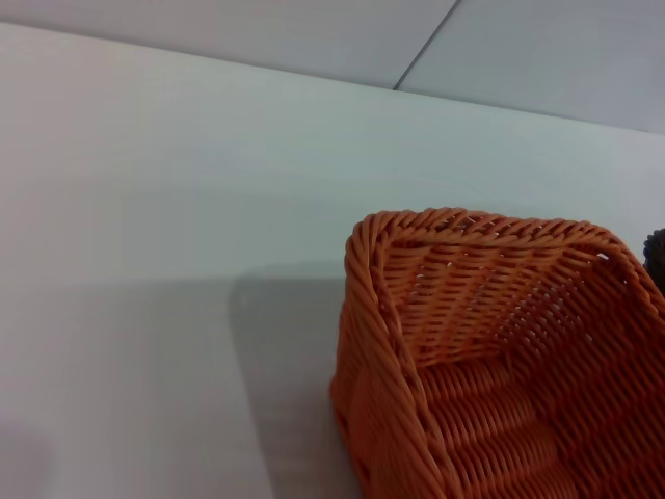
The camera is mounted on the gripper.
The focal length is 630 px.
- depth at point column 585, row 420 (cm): 37.3
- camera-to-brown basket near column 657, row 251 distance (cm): 38.2
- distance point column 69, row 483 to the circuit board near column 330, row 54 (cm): not in the image
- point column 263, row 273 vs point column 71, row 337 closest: point column 71, row 337
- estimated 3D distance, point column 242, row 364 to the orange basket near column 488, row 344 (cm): 16.1
